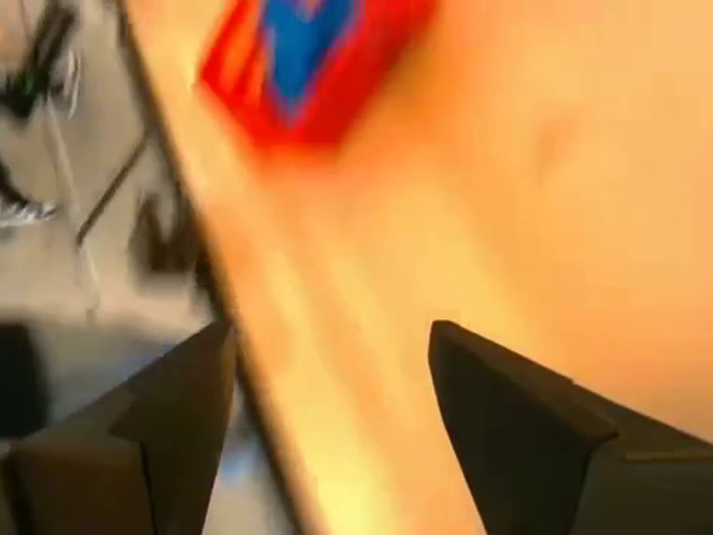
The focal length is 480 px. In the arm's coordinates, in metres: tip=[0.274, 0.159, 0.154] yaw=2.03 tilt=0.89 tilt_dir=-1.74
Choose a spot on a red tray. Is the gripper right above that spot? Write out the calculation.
Red tray: pixel (309, 51)
Where the gripper would land: (555, 333)
Error right in the picture ≈ -0.118 m
Error up in the picture ≈ 0.170 m
Picture right, in the arm's axes = (cos(yaw), sin(yaw)) = (cos(2.03), sin(2.03)) = (-0.443, 0.896)
Picture up, in the arm's axes = (-sin(yaw), cos(yaw)) = (-0.896, -0.443)
Move = error right × picture right + error up × picture up = -0.118 × (-0.443, 0.896) + 0.170 × (-0.896, -0.443) = (-0.100, -0.181) m
Goal = tip + move = (0.274, 0.159) + (-0.100, -0.181) = (0.174, -0.022) m
Distance to move = √((-0.100)² + (-0.181)²) = 0.207 m
Lined up (within 0.02 m)? 0.207 ≥ 0.02, so no
